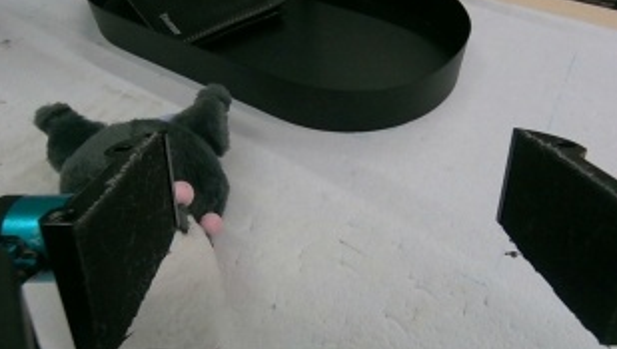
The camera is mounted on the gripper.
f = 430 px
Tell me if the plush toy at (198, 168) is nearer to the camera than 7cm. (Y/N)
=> N
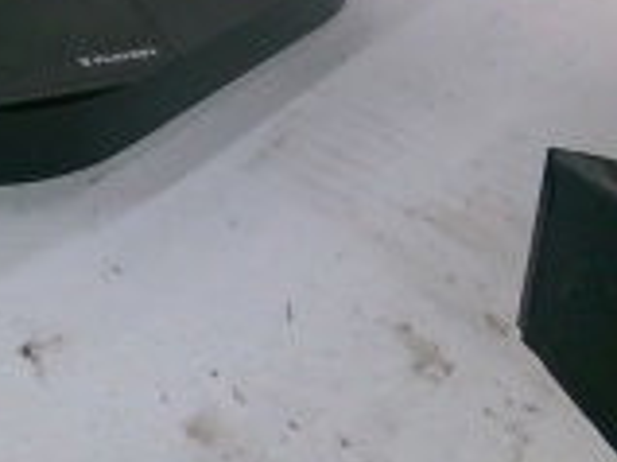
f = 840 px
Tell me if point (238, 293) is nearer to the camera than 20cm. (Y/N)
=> N
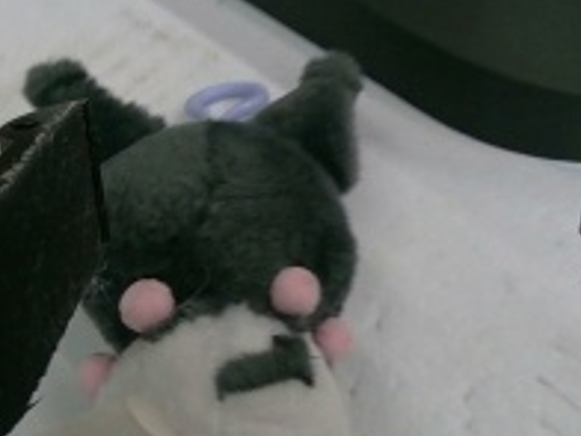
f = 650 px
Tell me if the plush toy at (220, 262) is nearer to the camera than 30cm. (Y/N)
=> Y
